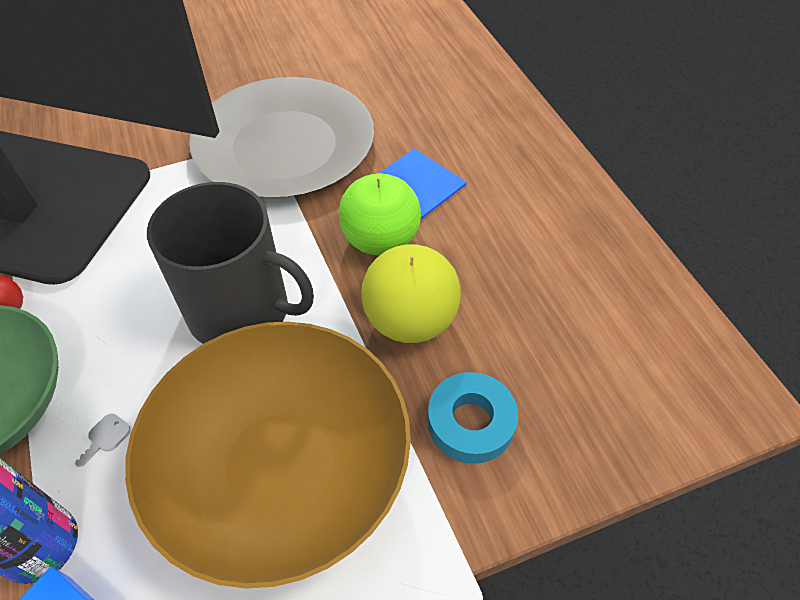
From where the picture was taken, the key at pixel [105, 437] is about 49.9cm away.
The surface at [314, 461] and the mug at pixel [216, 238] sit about 21.4cm from each other.
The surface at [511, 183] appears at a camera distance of 67.2cm.
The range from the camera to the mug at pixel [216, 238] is 56.1cm.
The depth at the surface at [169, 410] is 48.1cm.
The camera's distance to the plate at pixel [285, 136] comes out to 70.9cm.
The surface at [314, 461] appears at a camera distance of 48.7cm.
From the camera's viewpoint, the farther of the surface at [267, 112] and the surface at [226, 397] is the surface at [267, 112].
